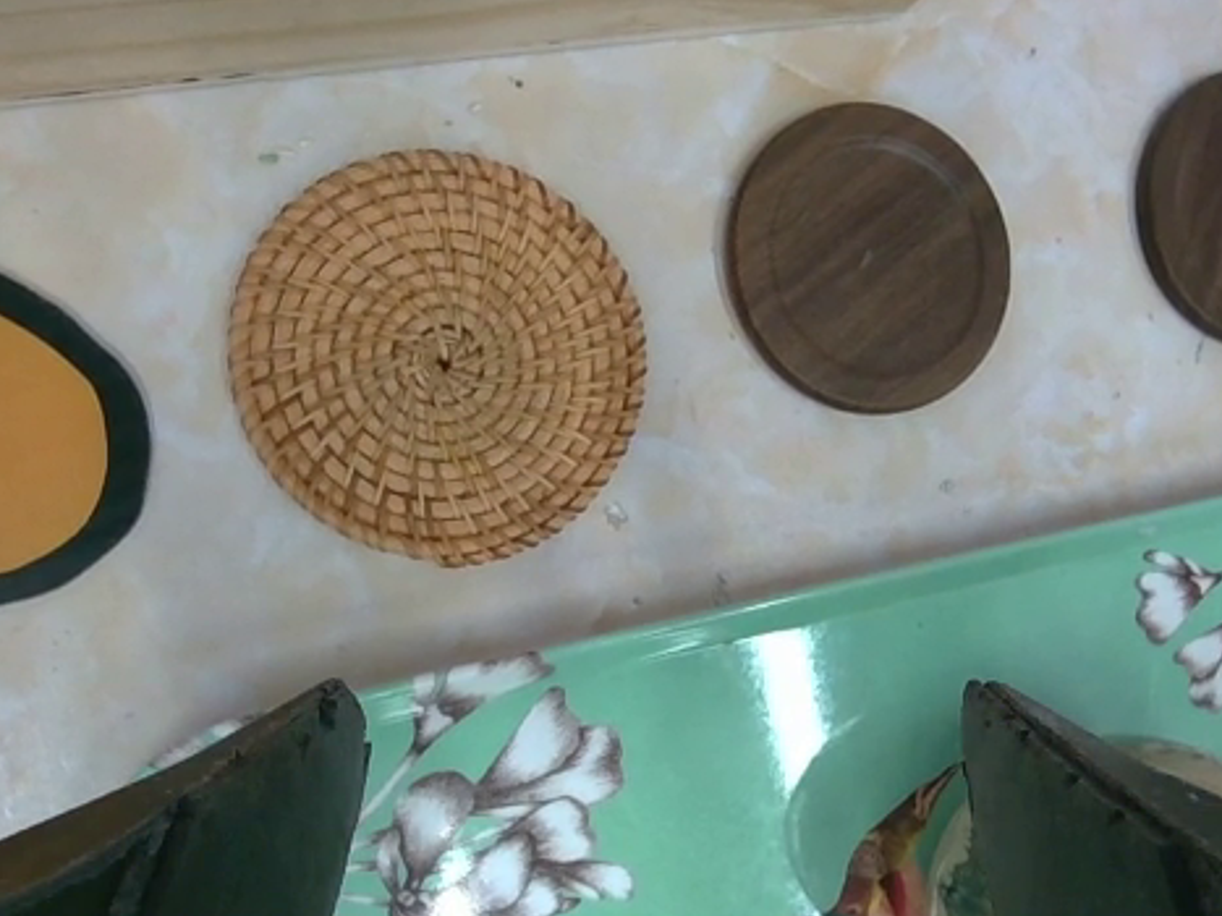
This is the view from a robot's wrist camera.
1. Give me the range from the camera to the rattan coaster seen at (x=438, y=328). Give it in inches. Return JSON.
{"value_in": 10.5}
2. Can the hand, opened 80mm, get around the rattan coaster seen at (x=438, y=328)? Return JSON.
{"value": false}
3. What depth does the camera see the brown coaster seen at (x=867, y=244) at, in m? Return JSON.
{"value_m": 0.296}
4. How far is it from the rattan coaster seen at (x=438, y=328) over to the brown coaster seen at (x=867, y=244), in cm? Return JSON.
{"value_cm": 12.6}
